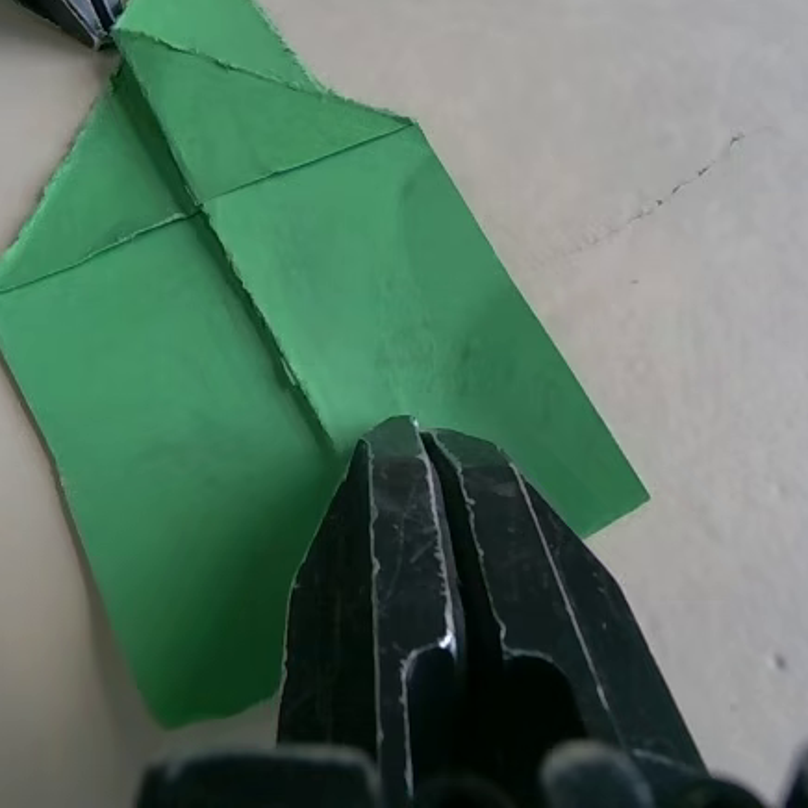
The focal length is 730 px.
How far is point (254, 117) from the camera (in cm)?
13.1
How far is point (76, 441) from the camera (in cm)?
10.7
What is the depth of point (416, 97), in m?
0.135
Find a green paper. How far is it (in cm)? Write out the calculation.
Pixel: (252, 271)
Edge pixels: (29, 409), (456, 193)
Span in pixels = √((456 - 29)² + (409 - 193)²) = 479 px
Actual span ≈ 7.6 cm
Distance = focal length · actual span / span in pixels = 730 · 7.6 / 479 = 11.6 cm
